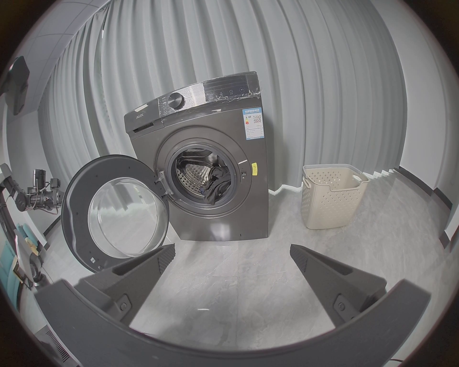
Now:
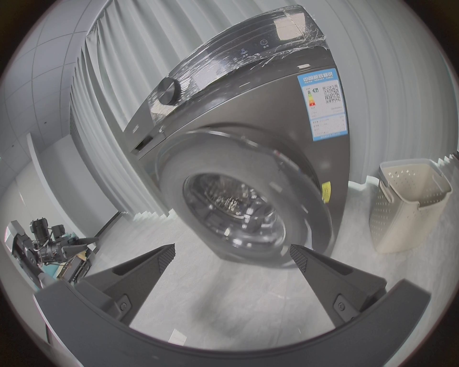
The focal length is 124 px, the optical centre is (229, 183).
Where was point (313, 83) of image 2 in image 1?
[248, 113]
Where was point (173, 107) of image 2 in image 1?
[177, 110]
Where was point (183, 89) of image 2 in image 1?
[186, 102]
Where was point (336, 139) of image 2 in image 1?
[257, 140]
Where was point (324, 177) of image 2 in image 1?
[252, 160]
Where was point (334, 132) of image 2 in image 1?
[256, 136]
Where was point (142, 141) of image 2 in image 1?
[142, 126]
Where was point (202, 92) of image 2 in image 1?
[195, 107]
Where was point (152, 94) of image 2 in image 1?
[162, 97]
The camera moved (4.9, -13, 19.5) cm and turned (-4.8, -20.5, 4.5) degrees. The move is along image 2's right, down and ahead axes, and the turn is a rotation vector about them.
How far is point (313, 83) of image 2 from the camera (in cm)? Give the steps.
Match in image 1: (248, 113)
Lens distortion: too large to triangulate
Estimated depth ~ 13.5 cm
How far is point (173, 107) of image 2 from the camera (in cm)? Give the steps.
Match in image 1: (177, 110)
Lens distortion: too large to triangulate
Estimated depth ~ 22.4 cm
